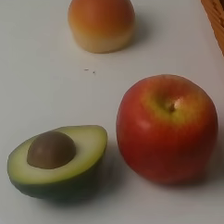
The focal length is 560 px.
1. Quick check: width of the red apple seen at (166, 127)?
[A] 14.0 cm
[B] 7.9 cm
[B] 7.9 cm
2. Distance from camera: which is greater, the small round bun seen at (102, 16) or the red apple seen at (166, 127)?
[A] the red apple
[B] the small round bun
[B] the small round bun
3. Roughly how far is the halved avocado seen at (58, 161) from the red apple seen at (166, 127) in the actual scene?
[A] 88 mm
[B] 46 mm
[A] 88 mm
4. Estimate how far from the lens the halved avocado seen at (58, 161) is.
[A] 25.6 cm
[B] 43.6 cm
[B] 43.6 cm
